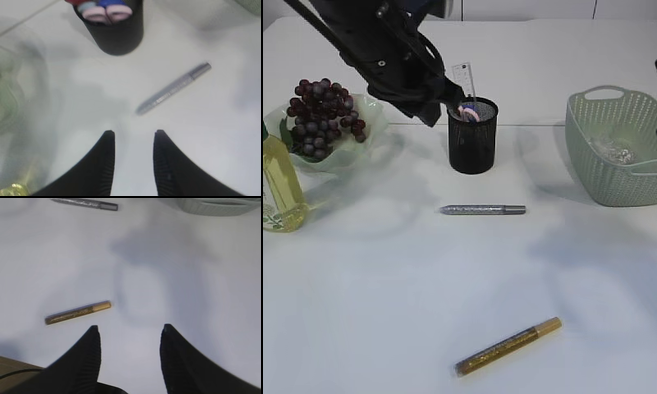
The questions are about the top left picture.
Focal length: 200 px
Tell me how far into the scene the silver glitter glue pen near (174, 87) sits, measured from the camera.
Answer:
0.301 m.
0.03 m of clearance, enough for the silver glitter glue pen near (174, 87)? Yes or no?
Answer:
Yes.
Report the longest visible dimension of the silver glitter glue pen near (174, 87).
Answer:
0.131 m.
